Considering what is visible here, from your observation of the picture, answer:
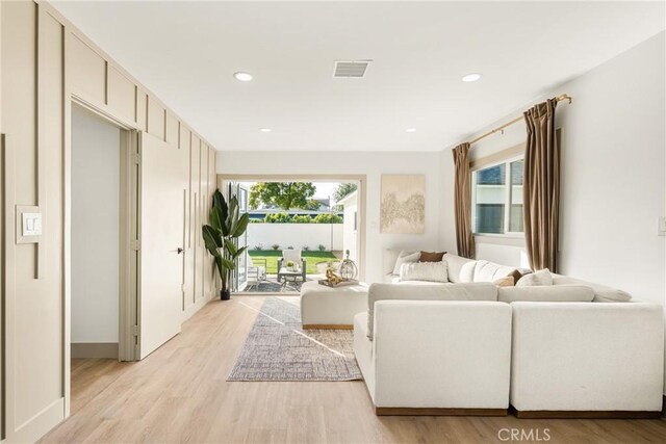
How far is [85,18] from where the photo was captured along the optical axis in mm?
2184

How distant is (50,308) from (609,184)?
3.86 m

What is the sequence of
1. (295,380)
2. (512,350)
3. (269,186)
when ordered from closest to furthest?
(512,350) → (295,380) → (269,186)

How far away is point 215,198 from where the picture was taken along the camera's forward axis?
18.8 feet

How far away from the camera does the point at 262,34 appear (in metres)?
2.34

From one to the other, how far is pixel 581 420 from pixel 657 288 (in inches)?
38.8

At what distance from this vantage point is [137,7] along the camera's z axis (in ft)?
6.73

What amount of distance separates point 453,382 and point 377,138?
3673 millimetres

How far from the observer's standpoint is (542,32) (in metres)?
2.29

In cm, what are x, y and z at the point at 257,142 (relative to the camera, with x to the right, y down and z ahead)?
(-113, -118, 543)

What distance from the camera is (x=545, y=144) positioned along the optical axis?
3250 mm

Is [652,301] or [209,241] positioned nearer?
[652,301]

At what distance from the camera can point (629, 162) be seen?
8.40 ft

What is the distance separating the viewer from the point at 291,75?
9.73 ft

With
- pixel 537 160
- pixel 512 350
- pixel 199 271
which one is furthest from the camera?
pixel 199 271

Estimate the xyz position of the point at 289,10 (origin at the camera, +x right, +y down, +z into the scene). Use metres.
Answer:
(-0.25, -1.20, 2.07)

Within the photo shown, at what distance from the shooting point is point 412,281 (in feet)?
16.3

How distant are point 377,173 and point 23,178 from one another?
484cm

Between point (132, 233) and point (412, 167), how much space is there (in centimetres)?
440

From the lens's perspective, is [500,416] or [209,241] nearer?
[500,416]

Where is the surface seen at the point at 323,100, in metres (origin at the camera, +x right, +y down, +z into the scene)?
(-0.10, -1.19, 3.56)

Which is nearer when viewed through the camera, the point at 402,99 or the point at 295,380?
the point at 295,380

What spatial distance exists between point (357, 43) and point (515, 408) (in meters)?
2.56
